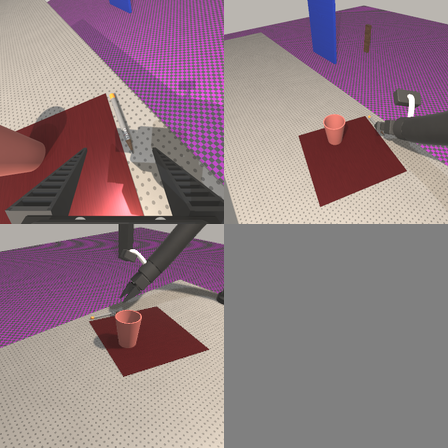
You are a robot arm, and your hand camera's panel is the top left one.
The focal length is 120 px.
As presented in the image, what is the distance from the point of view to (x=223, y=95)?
2.963 ft

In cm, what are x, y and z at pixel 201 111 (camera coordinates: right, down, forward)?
(72.1, -0.1, 90.2)

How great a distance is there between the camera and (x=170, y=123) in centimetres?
93.8

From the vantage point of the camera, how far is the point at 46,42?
1.253 ft

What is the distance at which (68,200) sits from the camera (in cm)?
7.6

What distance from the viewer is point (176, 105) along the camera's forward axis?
986 mm

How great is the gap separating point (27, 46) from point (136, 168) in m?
0.498

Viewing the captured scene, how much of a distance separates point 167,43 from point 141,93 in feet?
2.370

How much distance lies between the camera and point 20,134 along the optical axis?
17.5cm

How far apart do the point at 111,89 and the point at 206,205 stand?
189 mm

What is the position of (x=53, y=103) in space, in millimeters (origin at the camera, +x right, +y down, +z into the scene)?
(-118, -18, 249)

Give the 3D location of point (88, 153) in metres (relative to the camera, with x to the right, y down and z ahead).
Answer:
(-0.034, 0.062, 0.178)

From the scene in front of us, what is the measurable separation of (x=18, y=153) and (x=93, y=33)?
219.4 cm

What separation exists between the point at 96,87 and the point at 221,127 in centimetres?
102.8

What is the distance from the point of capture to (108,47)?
5.330 feet

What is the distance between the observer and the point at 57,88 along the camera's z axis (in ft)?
0.873

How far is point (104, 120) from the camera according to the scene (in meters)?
0.193
